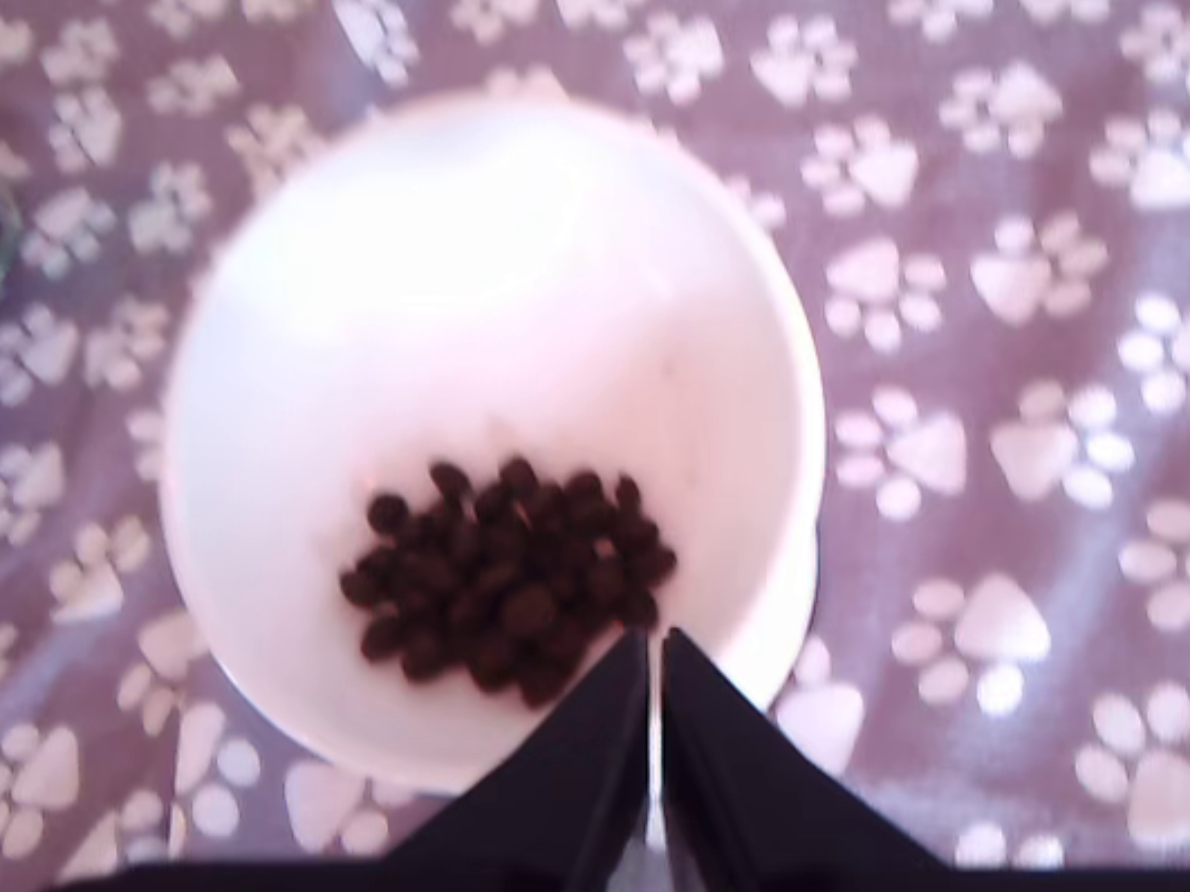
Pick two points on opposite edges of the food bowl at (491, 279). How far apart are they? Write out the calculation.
Real size ≈ 13.0 cm
Edge pixels: (165, 523), (811, 343)
Size in the image = sqrt((811 - 165)^2 + (523 - 343)^2) = 671 px
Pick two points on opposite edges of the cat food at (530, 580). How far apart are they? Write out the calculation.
Real size ≈ 6.5 cm
Edge pixels: (368, 549), (656, 605)
Size in the image = sqrt((656 - 368)^2 + (605 - 549)^2) = 293 px
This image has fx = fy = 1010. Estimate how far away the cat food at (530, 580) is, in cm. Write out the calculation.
Depth = focal length * real size / size in the image = 1010 * 6.5 / 293 = 22.4 cm
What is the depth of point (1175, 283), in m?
0.252
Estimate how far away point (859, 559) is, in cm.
23.8
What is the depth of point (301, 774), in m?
0.242
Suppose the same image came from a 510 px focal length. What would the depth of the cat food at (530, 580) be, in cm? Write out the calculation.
Depth = focal length * real size / size in the image = 510 * 6.5 / 293 = 11.3 cm
